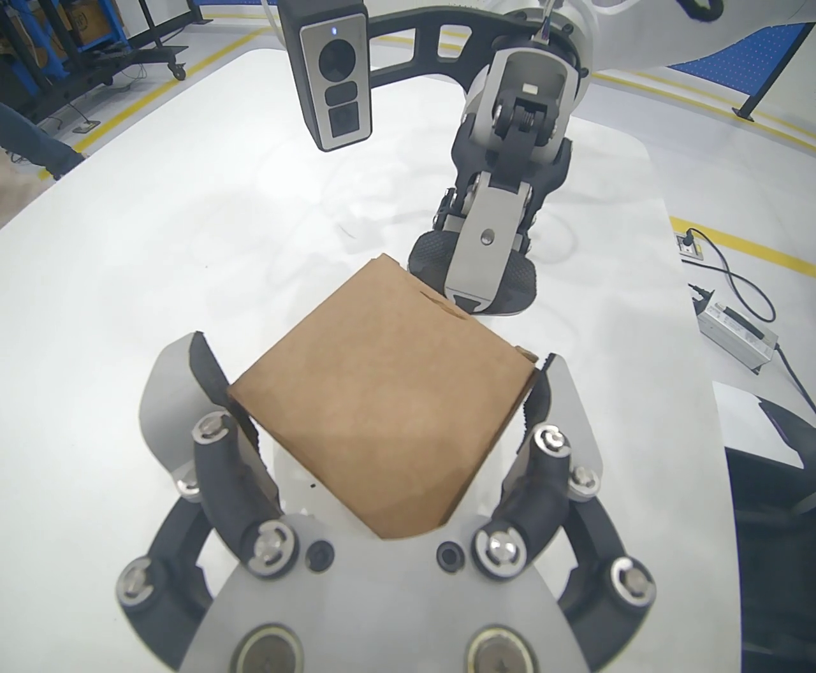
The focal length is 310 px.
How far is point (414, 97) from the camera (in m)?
0.388
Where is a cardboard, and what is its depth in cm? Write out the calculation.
Position in the image: (389, 391)
Edges: (312, 311), (478, 467)
Span in the image = sqrt((478 - 312)^2 + (467 - 311)^2) = 228 px
Real span ≈ 8.1 cm
Distance = focal length * real span / span in the image = 310 * 8.1 / 228 = 11.0 cm
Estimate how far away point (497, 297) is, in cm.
13.4
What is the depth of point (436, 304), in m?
0.125
